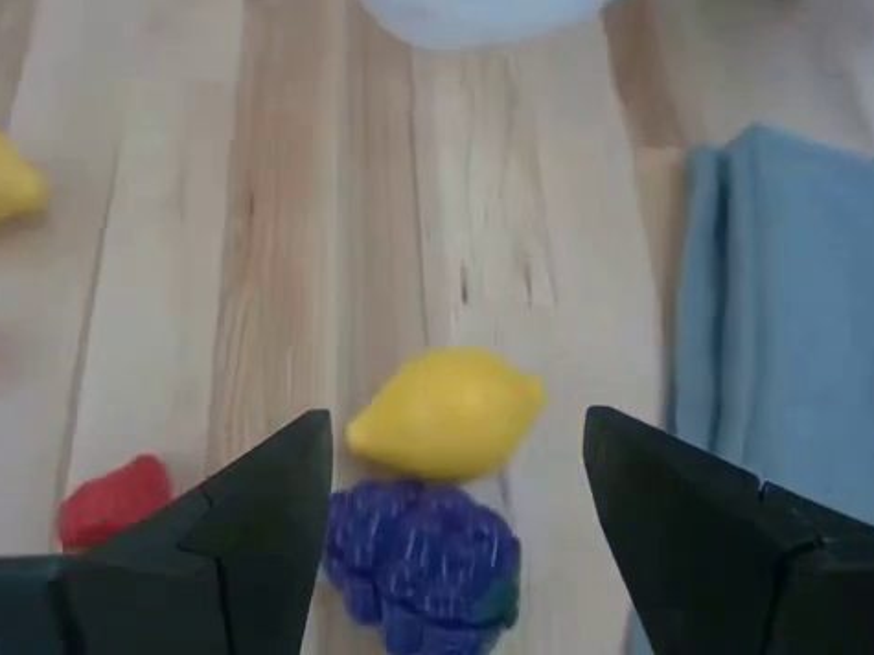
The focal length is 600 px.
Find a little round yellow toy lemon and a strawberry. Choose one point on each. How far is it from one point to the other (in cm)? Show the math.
Little round yellow toy lemon: at (444, 424), depth ≈ 17.8 cm
Strawberry: at (116, 499), depth ≈ 17.0 cm
Gap in the image plane ≈ 9.6 cm
Depth gap = 17.8 − 17.0 = 0.8 cm
Distance = √(gap in the image plane² + depth gap²) = √(9.6² + 0.8²) = 9.6 cm
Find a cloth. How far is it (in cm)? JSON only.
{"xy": [819, 390], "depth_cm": 21.5}
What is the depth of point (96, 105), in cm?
24.6
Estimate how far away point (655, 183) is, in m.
0.265
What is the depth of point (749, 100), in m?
0.290
